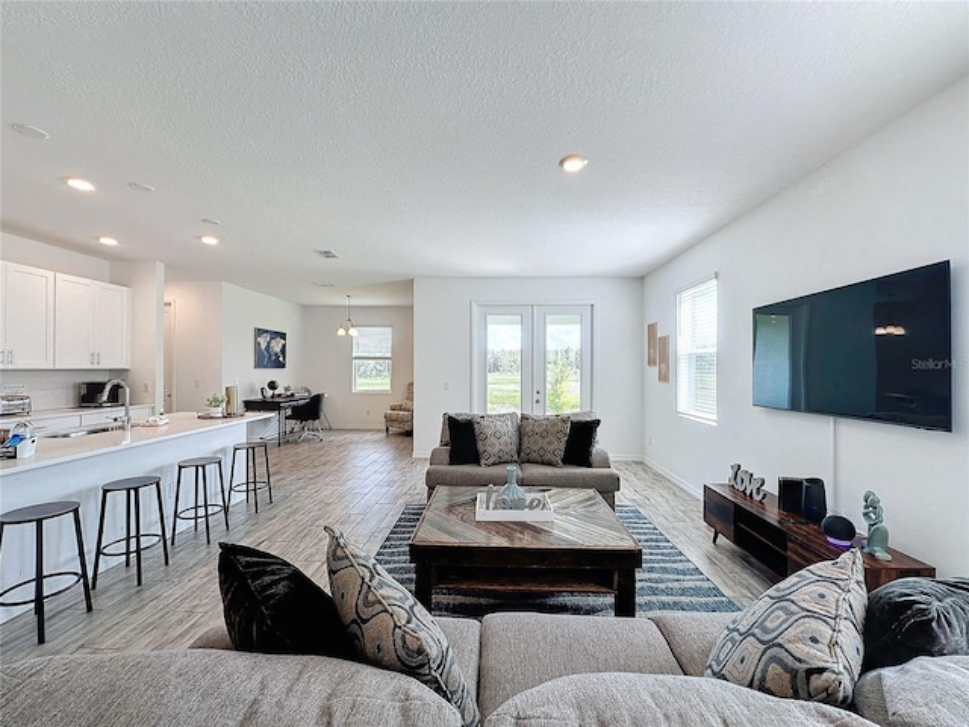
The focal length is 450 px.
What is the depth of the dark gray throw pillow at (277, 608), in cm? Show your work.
Edge pixels: (219, 543), (354, 657)
True span ≈ 39.4 cm
Span in the image = √((354 - 219)² + (657 - 543)²) = 177 px
Depth = focal length × true span / span in the image = 450 × 39.4 / 177 = 100.2 cm
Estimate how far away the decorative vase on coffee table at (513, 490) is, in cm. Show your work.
Edge pixels: (511, 465), (511, 510)
True span ≈ 27.5 cm
Span in the image = 510 - 465 = 45 px
Depth = focal length × true span / span in the image = 450 × 27.5 / 45 = 275.0 cm
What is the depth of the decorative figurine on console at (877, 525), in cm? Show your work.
Edge pixels: (871, 490), (878, 559)
True span ≈ 32.8 cm
Span in the image = √((878 - 871)² + (559 - 490)²) = 69 px
Depth = focal length × true span / span in the image = 450 × 32.8 / 69 = 213.9 cm
